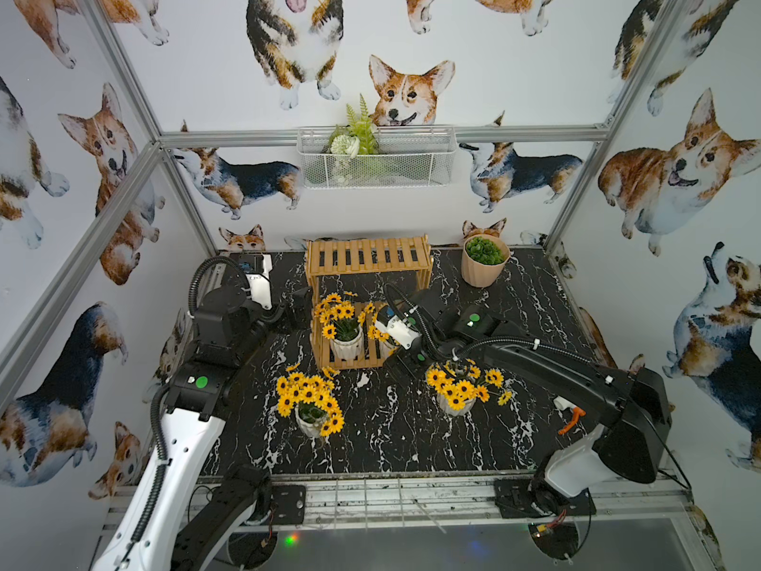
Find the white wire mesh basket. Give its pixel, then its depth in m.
(418, 156), 0.860 m
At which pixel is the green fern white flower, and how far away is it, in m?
(358, 137), 0.835 m
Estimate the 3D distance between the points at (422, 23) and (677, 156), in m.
0.630
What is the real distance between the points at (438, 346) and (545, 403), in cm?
49.9
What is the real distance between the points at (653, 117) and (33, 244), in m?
1.292
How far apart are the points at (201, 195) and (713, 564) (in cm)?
148.5
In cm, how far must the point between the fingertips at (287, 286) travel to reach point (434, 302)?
28.3
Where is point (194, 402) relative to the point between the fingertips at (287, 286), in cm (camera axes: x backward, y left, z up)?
23.9, 6.4, -14.3
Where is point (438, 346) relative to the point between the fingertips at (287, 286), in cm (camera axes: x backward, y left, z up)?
11.0, -27.1, -9.6
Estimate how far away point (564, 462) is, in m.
0.603
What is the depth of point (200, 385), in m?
0.460
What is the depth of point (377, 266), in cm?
82.4
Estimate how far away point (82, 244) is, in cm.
67.8
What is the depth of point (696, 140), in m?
0.736
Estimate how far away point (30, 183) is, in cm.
58.6
